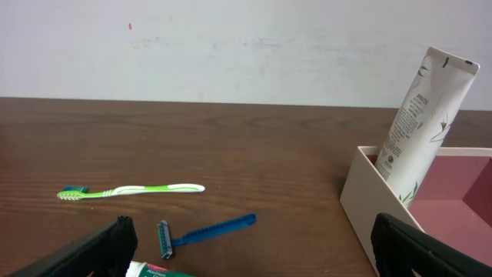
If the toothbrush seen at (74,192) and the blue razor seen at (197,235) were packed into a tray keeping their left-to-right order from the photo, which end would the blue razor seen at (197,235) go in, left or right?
Right
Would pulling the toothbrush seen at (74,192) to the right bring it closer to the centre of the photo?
Yes
